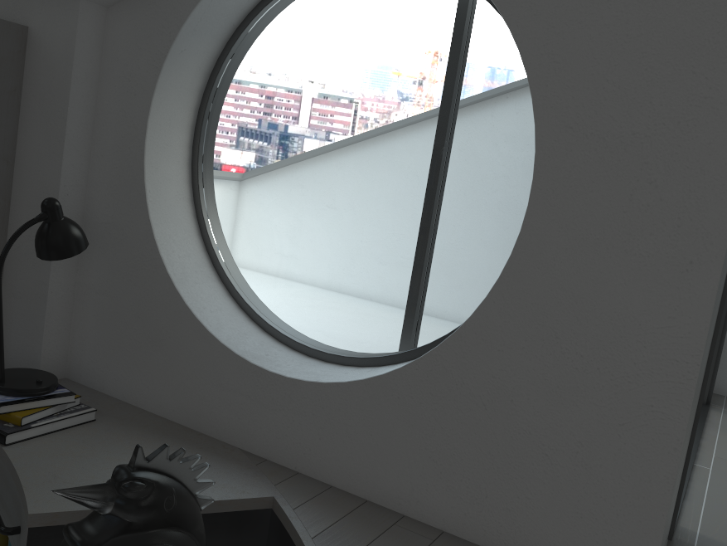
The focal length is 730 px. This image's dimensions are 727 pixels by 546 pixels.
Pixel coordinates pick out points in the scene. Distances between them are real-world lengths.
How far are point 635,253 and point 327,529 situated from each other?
114cm

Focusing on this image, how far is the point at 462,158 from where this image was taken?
39.1 metres

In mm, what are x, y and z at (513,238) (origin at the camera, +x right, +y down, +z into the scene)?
(7885, -1818, 38822)

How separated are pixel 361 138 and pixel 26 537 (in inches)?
833

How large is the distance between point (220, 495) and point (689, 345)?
138 cm

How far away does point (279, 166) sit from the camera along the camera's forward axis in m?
22.7

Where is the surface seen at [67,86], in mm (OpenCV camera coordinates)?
(-1108, -697, 2711)

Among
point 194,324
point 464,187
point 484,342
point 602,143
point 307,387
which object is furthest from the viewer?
point 464,187

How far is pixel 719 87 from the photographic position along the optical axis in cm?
182

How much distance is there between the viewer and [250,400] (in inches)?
100

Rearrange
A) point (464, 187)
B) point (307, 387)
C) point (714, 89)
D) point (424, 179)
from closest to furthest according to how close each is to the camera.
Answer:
1. point (714, 89)
2. point (307, 387)
3. point (424, 179)
4. point (464, 187)

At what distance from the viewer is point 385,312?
73.4 ft

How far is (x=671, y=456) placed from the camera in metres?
1.91

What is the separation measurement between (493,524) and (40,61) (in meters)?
2.31

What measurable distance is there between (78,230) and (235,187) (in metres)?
20.6

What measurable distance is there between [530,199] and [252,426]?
1.22 metres

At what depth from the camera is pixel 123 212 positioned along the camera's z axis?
278 cm

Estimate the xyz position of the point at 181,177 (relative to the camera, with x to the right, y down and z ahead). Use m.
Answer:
(-0.72, -0.38, 2.90)

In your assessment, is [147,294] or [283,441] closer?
[283,441]

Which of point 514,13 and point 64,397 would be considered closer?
point 514,13

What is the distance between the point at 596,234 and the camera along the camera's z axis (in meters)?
1.97

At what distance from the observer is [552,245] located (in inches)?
79.8

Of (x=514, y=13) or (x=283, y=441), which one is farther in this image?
(x=283, y=441)
